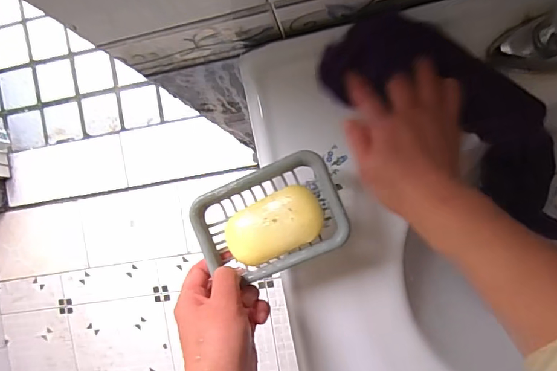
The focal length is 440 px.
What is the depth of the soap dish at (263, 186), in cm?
35.5
